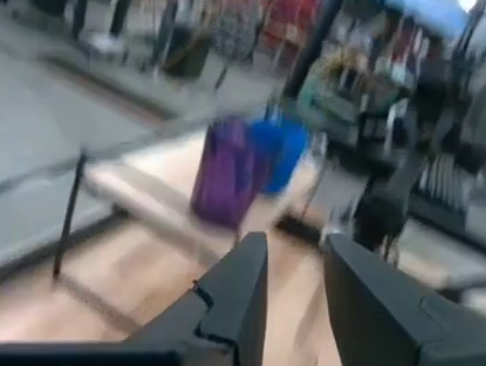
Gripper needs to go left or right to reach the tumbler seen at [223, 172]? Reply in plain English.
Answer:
Left, no doubt.
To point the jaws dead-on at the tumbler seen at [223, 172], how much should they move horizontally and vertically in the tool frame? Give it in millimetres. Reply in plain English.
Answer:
Go 48 millimetres left and 110 millimetres down.
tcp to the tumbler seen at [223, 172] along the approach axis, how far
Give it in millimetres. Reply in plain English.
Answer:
365 millimetres forward.
